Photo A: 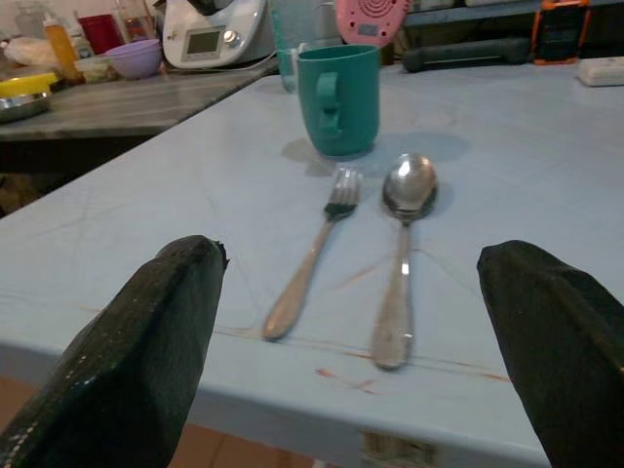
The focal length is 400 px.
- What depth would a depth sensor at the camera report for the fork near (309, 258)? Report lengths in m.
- The distance between the lens and the fork near (309, 258) is 0.248 m.
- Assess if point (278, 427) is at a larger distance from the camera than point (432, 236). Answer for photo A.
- nope
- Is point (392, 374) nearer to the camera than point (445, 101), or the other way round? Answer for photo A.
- Looking at point (445, 101) and point (392, 374), the camera sits closer to point (392, 374).
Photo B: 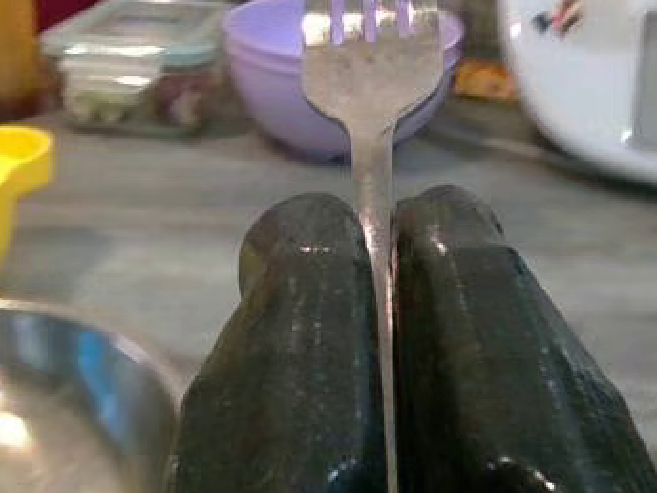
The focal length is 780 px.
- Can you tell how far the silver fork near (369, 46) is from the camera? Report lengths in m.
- The distance between the camera and the silver fork near (369, 46) comes out to 0.124 m.
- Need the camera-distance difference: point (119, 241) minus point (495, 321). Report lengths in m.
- In this image, point (119, 241) is behind point (495, 321) by roughly 0.293 m.
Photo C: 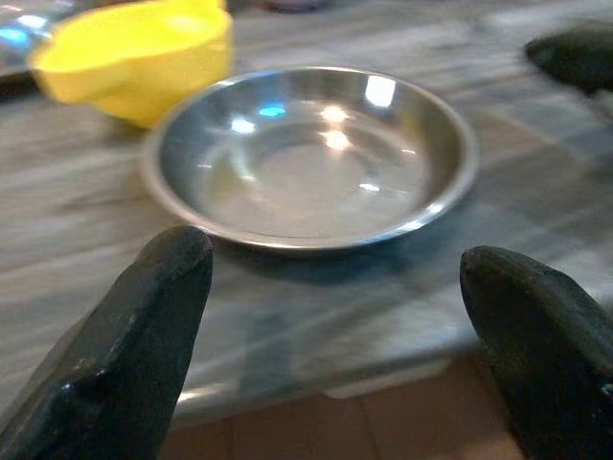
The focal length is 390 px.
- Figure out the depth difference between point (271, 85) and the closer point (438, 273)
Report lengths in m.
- From the viewpoint, point (271, 85) is farther than point (438, 273) by approximately 0.074 m.
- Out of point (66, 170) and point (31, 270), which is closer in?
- Of point (31, 270) and point (66, 170), the one nearer the lens is point (31, 270).
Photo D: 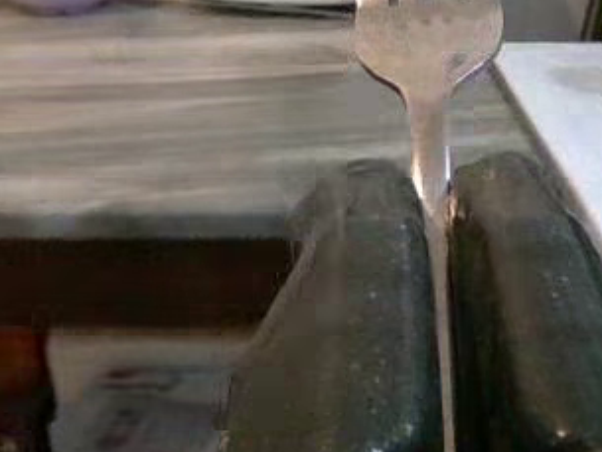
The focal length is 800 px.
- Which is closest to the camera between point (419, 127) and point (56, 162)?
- Of point (56, 162) and point (419, 127), the one nearer the lens is point (419, 127).
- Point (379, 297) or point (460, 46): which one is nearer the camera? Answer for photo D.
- Between point (379, 297) and point (460, 46), the lens is nearest to point (379, 297).
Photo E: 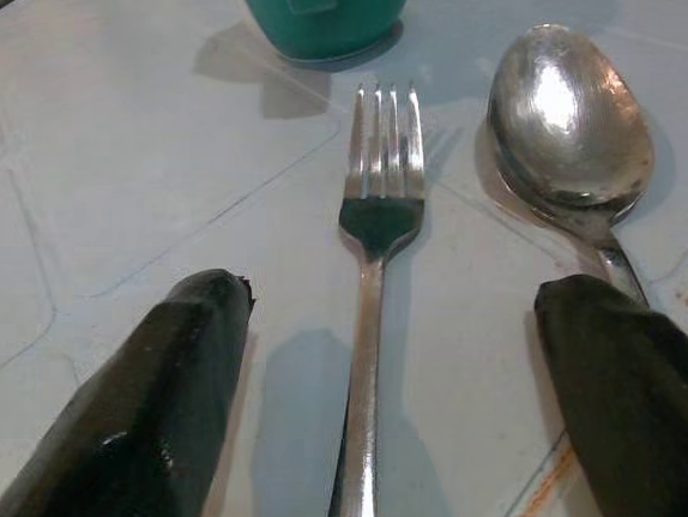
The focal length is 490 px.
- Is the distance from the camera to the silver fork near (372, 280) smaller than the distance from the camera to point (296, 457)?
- nope
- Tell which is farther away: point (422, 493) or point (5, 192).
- Depth comparison of point (422, 493) and point (5, 192): the farther is point (5, 192).
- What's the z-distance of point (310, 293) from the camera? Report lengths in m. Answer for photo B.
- Point (310, 293) lies at roughly 0.072 m from the camera.
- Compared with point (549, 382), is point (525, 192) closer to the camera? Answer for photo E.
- nope
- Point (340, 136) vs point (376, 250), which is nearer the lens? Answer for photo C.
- Between point (340, 136) and point (376, 250), the one closer to the camera is point (376, 250).
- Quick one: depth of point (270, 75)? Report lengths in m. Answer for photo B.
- In camera coordinates, point (270, 75) has a depth of 0.423 m.
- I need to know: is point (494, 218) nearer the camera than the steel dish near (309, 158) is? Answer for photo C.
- yep
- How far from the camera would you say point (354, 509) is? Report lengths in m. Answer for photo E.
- Point (354, 509) is at a depth of 0.083 m.
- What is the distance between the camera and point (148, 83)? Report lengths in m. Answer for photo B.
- Point (148, 83) has a depth from the camera of 0.460 m.
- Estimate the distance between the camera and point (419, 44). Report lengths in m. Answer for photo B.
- The distance between the camera and point (419, 44) comes out to 0.123 m.
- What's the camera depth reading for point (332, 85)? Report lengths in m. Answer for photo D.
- The z-distance from the camera to point (332, 85) is 0.570 m.
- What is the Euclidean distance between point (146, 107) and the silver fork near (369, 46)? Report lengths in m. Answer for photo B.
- The estimated distance from the silver fork near (369, 46) to point (146, 107) is 0.370 m.
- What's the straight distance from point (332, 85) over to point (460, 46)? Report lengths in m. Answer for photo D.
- A string stretched from point (332, 85) to point (460, 46) would measure 0.455 m.
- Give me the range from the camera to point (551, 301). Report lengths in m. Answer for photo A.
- Looking through the camera, point (551, 301) is about 0.071 m away.
